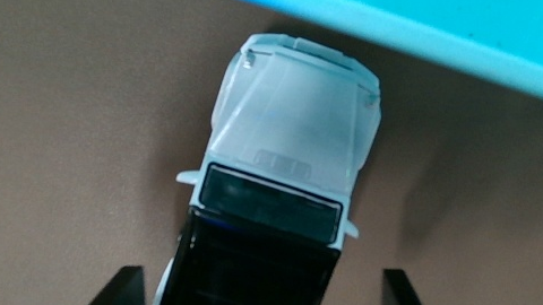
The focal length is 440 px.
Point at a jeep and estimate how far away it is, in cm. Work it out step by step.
Pixel: (293, 131)
Endpoints: (188, 208), (343, 241)
Apparent size = √((343 − 188)² + (241 − 208)²) = 158 px
Physical size ≈ 4.2 cm
Distance = focal length × physical size / apparent size = 440 × 4.2 / 158 = 11.7 cm
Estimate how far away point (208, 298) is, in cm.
11.6
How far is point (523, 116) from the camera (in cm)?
16.2
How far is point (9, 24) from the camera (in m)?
0.152
